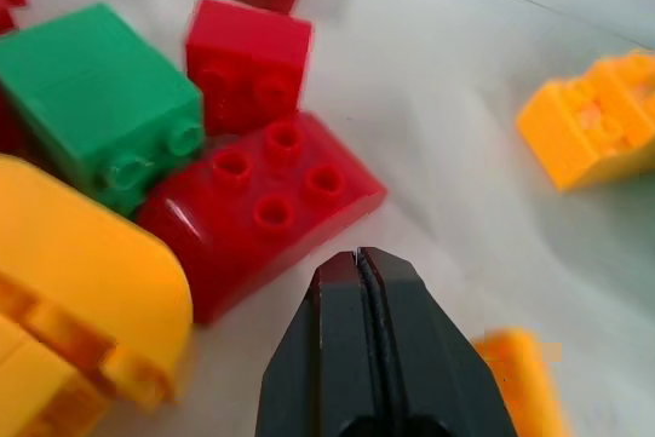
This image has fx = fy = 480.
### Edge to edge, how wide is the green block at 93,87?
Approximately 4.2 cm

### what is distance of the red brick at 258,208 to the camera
Approximately 10.7 cm

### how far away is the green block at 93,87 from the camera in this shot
Approximately 10.1 cm

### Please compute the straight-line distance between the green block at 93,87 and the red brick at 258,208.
Approximately 4.3 cm

